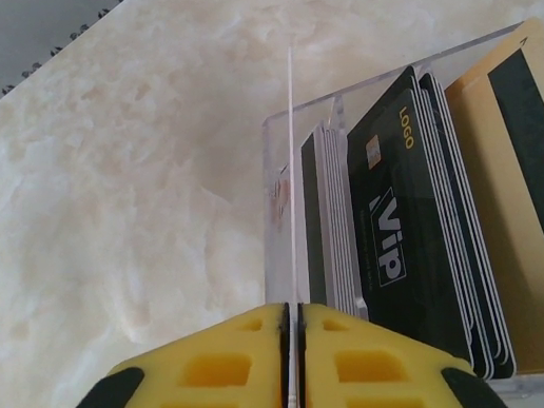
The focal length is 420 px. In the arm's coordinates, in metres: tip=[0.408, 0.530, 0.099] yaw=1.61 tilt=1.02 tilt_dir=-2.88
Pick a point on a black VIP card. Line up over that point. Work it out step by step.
Black VIP card: at (392, 215)
Where the gripper would land: (365, 360)
Gap right in the picture ≈ 0.023 m
Gap up in the picture ≈ 0.038 m
Picture right, in the arm's axes = (cos(yaw), sin(yaw)) = (cos(1.61), sin(1.61)) = (-0.039, 0.999)
Picture up, in the arm's axes = (-sin(yaw), cos(yaw)) = (-0.999, -0.039)
Move = gap right × picture right + gap up × picture up = 0.023 × (-0.039, 0.999) + 0.038 × (-0.999, -0.039) = (-0.039, 0.021) m
New position = tip + move = (0.408, 0.530) + (-0.039, 0.021) = (0.369, 0.551) m
Distance to move = √((-0.039)² + 0.021²) = 0.044 m
Already lined up (within 0.02 m)? 0.044 ≥ 0.02, so no
